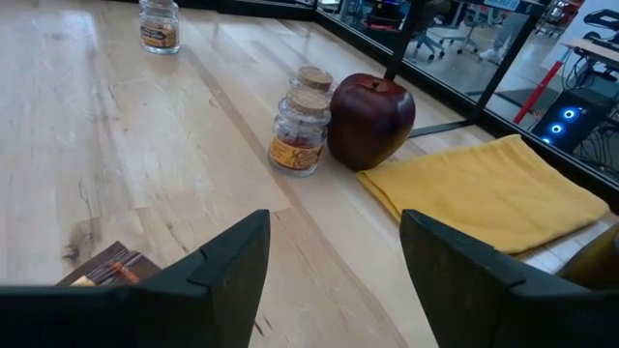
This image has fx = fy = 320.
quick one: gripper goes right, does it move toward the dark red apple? Yes
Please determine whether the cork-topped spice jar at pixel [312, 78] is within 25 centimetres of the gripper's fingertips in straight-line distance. Yes
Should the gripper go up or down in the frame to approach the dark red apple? Up
